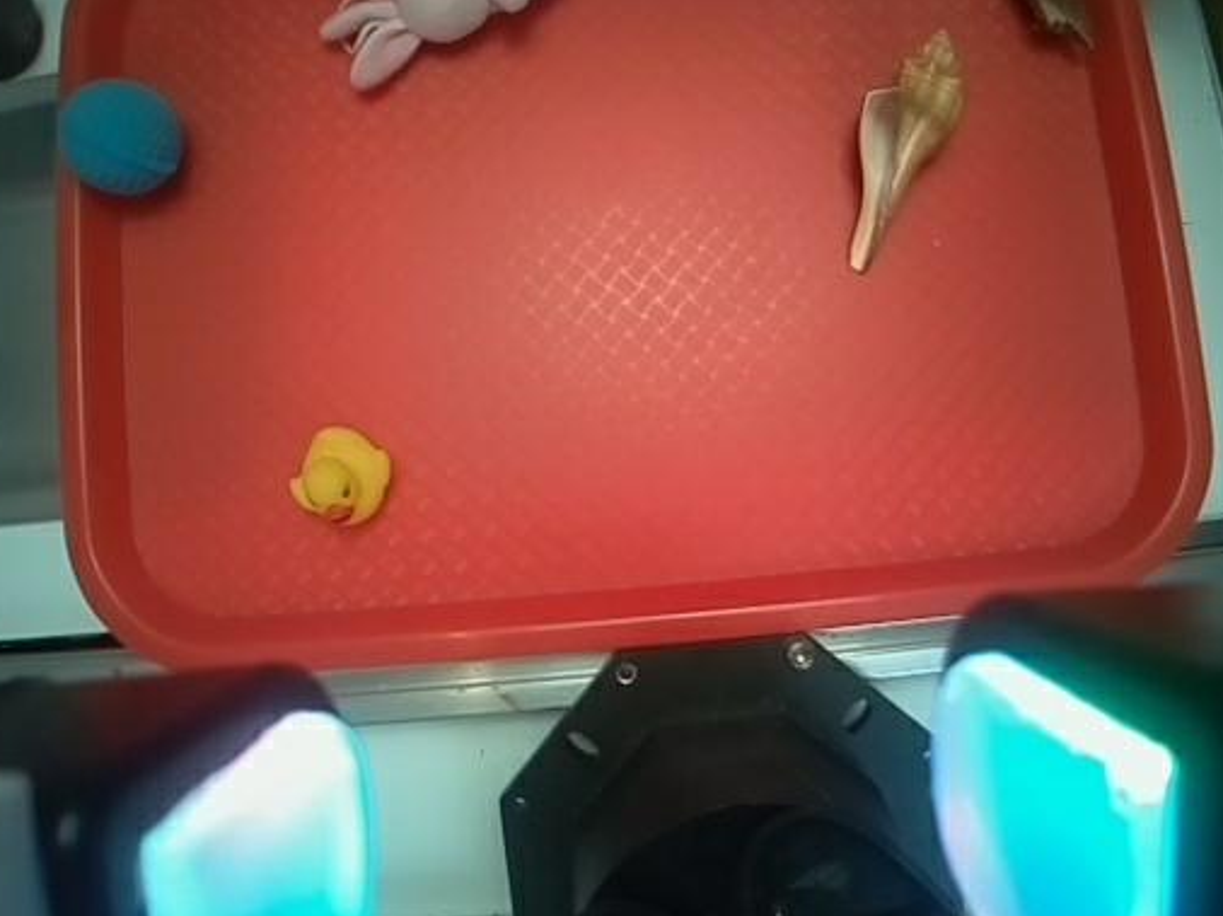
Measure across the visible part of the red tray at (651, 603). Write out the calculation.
Actual size ≈ 42.1 cm
Edges: (59, 286), (1174, 189)
Size in pixels = √((1174 − 59)² + (286 − 189)²) = 1119 px
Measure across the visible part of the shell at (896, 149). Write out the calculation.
Actual size ≈ 2.8 cm
Edges: (858, 125), (921, 165)
Size in pixels = √((921 − 858)² + (165 − 125)²) = 75 px
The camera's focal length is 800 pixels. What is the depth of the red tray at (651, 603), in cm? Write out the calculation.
Depth = focal length × actual size ÷ size in pixels = 800 × 42.1 ÷ 1119 = 30.1 cm
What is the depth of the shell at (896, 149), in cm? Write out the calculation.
Depth = focal length × actual size ÷ size in pixels = 800 × 2.8 ÷ 75 = 29.9 cm
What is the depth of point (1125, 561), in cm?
28.4
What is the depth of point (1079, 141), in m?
0.31
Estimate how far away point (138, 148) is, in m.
0.28
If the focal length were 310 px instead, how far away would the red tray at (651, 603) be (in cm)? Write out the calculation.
Depth = focal length × actual size ÷ size in pixels = 310 × 42.1 ÷ 1119 = 11.7 cm
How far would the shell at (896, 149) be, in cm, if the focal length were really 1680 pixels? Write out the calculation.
Depth = focal length × actual size ÷ size in pixels = 1680 × 2.8 ÷ 75 = 62.7 cm
